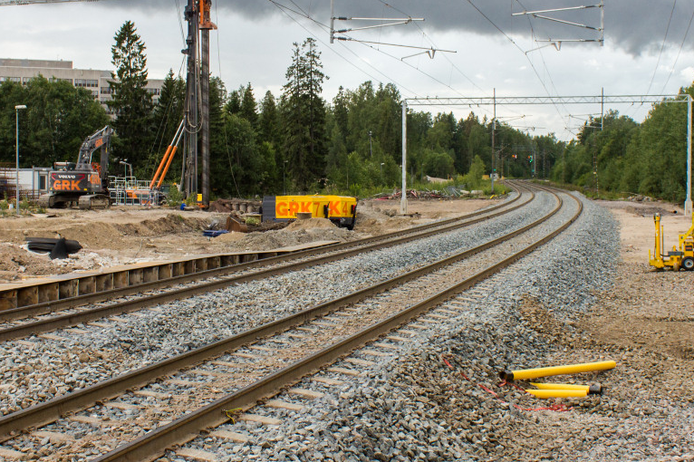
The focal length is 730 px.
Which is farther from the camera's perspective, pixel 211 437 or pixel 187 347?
pixel 187 347

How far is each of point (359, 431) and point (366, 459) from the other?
43 centimetres

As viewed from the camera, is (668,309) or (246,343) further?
(668,309)

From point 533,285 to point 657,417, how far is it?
7.64 metres

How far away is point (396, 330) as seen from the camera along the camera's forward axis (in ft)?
36.9

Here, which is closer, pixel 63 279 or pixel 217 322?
pixel 217 322

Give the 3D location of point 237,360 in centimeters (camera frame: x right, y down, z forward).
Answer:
(-139, 164, 942)

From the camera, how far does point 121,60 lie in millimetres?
76873

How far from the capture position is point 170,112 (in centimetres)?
7876

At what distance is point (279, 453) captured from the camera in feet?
19.5

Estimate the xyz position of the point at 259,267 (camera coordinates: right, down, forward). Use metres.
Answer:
(-2.23, 0.91, 18.71)

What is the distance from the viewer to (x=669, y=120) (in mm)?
63467

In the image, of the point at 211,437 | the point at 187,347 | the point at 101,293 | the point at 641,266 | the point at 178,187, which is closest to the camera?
the point at 211,437

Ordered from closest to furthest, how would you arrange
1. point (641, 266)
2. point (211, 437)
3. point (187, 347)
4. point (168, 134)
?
1. point (211, 437)
2. point (187, 347)
3. point (641, 266)
4. point (168, 134)

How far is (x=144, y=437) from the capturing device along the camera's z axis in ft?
20.1

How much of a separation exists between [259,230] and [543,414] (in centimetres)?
2410

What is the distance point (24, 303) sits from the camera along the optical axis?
539 inches

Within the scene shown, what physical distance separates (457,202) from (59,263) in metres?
48.9

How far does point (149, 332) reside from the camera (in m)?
10.9

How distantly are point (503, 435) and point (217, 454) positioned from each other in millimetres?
3005

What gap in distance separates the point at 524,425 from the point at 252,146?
73.4m

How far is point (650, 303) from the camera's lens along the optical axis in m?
15.6

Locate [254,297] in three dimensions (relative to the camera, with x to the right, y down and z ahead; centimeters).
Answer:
(-177, 125, 1406)
